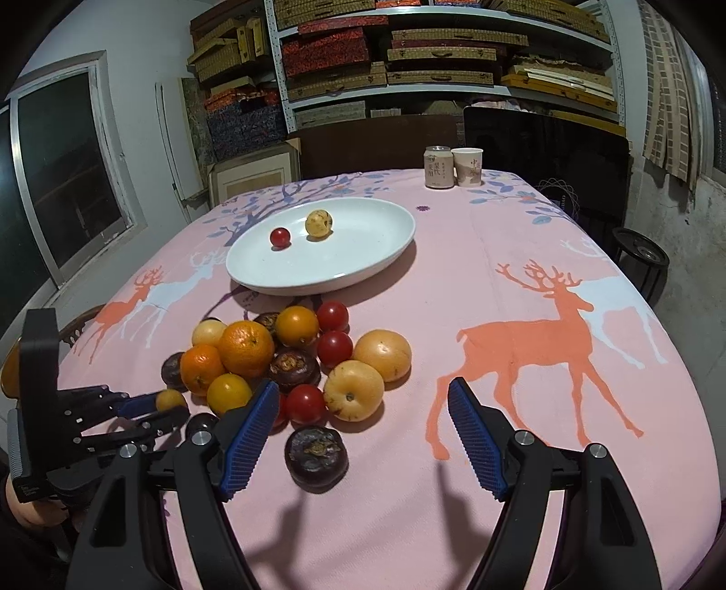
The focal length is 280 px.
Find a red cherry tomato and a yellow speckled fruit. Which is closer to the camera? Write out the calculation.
Red cherry tomato: pixel (306, 404), depth ≈ 17.3 cm
Yellow speckled fruit: pixel (318, 224), depth ≈ 38.2 cm
Compare the depths: 17.3 < 38.2
Answer: red cherry tomato
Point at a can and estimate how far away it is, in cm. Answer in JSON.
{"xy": [437, 156], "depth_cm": 50.4}
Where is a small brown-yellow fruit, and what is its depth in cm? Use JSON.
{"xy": [170, 398], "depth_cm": 18.8}
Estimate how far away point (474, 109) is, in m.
0.96
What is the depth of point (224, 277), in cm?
37.3
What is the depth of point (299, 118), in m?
1.25
